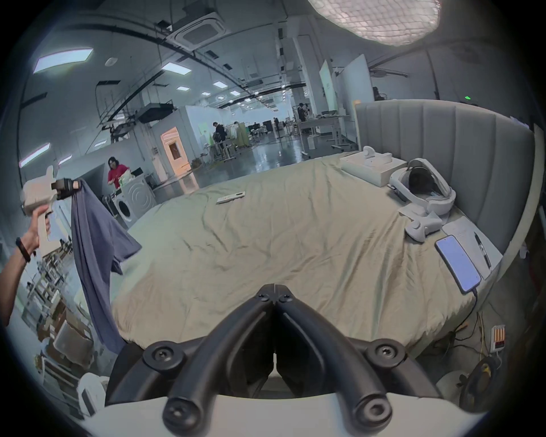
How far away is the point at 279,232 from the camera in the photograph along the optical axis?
0.491m

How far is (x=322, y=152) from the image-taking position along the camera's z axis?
10.440 feet

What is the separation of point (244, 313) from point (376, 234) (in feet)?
1.347

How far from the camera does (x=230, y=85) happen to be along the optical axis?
5476 millimetres

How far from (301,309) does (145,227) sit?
3.982 feet

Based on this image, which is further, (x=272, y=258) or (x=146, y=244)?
(x=146, y=244)

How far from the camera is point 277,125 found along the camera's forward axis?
6046mm

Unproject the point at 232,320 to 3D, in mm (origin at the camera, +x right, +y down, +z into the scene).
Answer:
(-20, 49, 67)

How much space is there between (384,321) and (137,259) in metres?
0.905

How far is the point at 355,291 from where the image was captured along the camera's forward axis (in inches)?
10.53

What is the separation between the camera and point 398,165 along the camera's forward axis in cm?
54.1

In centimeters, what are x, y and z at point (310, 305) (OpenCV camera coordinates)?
(7.2, 16.4, 27.5)

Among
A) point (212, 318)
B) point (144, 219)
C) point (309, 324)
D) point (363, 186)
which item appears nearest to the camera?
point (309, 324)

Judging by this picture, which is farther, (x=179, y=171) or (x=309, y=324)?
(x=179, y=171)

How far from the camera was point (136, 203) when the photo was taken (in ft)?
6.983

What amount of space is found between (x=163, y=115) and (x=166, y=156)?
201.8 centimetres

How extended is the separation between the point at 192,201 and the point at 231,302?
87.7 cm

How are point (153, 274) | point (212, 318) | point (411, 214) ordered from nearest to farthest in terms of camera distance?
point (212, 318) → point (411, 214) → point (153, 274)

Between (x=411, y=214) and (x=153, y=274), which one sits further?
(x=153, y=274)

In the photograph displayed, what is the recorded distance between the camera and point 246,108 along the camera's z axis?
598.5 centimetres

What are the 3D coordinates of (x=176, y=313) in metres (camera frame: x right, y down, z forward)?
(-0.236, 0.233, 0.307)

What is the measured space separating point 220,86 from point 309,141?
5.538 m

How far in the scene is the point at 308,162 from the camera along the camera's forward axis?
3.450ft
